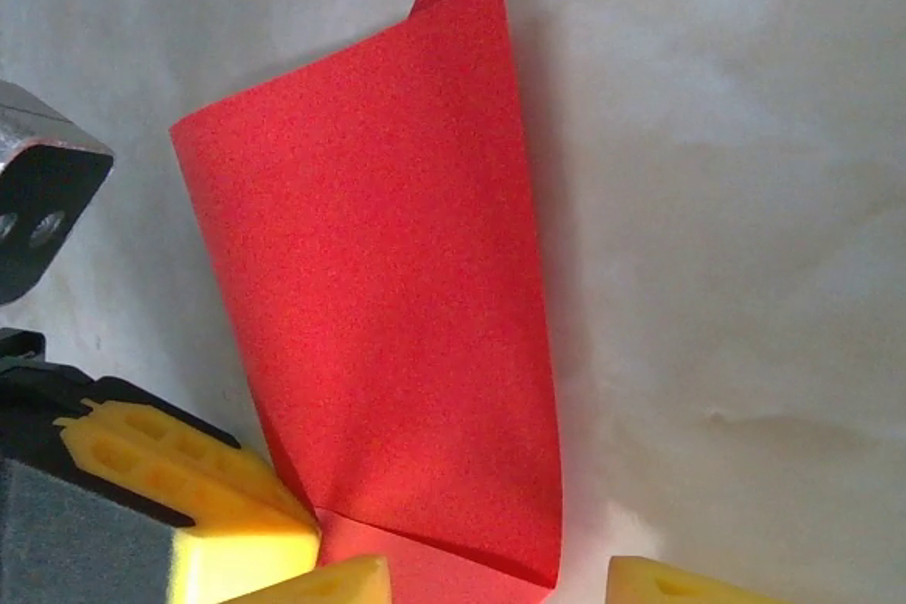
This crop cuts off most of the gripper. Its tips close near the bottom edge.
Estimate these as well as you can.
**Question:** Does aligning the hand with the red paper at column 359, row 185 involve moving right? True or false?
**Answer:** False.

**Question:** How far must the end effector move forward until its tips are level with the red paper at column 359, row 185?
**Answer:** 57 mm.

